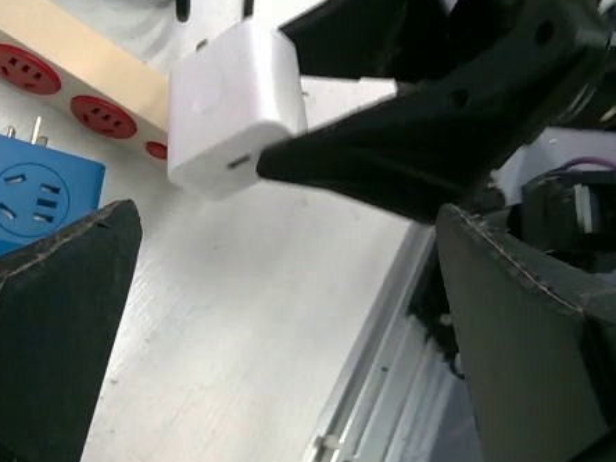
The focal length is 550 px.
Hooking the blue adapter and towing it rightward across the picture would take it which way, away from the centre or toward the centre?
toward the centre
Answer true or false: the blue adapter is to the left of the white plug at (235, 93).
true
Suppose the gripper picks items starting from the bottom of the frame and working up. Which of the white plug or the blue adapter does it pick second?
the white plug
